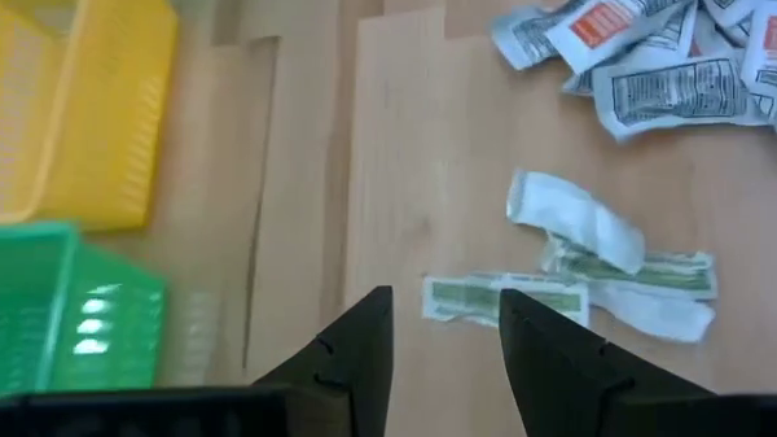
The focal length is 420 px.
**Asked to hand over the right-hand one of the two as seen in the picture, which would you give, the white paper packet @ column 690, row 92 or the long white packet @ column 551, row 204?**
The white paper packet.

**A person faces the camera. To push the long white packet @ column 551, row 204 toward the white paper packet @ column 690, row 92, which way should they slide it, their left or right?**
Left.

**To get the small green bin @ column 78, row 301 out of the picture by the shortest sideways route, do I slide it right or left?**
Left.

